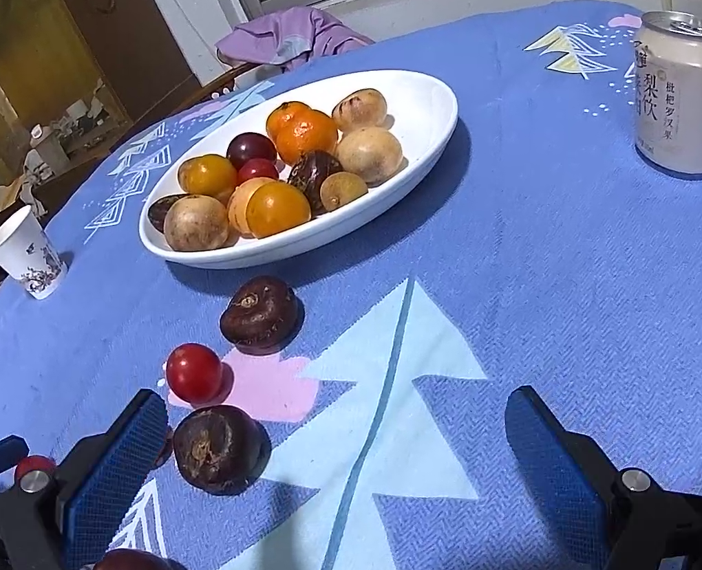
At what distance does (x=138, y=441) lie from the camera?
0.092 metres

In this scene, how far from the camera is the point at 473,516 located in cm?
12.8

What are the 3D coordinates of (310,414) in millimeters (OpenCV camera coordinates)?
(-18, 58, 182)

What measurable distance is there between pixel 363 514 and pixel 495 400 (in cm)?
6.7

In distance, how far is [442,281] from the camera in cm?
20.9

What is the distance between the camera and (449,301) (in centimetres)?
19.8

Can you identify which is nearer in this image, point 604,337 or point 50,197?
point 604,337

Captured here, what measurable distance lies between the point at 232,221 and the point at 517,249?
6.84 inches

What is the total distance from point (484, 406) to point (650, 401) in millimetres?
68

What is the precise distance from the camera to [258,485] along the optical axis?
164 millimetres

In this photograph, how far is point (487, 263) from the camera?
207 millimetres

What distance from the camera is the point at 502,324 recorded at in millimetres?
179

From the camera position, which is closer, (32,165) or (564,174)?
(564,174)

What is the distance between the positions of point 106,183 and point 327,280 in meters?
0.485

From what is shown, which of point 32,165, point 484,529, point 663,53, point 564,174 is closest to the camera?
point 484,529

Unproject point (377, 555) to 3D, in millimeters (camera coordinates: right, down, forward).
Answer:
(10, 97, 129)

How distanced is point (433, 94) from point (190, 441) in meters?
0.284

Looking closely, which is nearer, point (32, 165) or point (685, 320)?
point (685, 320)

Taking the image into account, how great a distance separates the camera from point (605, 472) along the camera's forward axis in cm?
7.1

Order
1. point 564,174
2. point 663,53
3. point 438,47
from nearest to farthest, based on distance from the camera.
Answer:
point 663,53, point 564,174, point 438,47

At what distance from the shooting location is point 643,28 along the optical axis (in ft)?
0.540

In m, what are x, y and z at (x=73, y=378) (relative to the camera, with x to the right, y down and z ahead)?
(-0.201, 0.070, 0.256)

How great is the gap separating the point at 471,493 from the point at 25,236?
43.3 centimetres
